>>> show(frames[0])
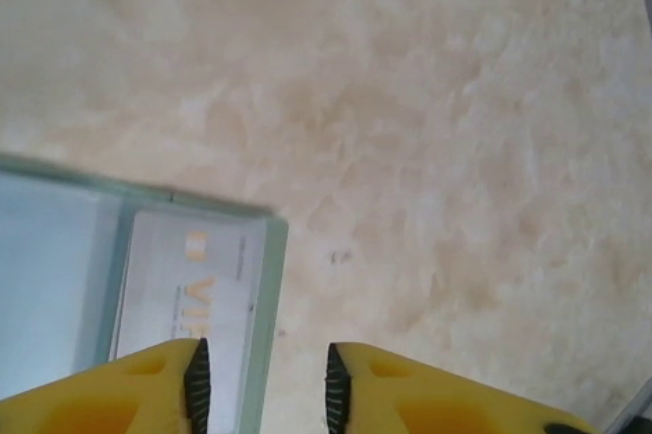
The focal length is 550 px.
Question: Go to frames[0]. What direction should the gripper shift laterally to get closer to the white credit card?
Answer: left

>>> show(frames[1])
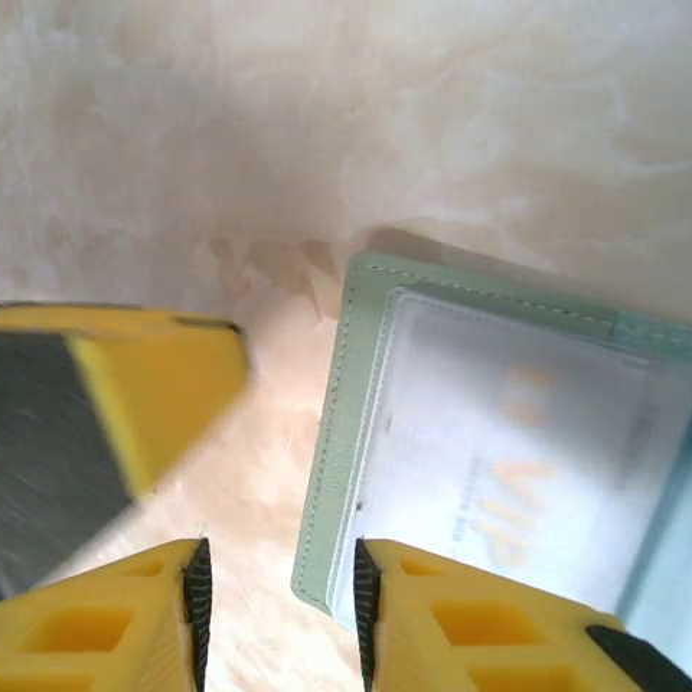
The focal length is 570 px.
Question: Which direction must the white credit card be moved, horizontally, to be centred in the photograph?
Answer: left

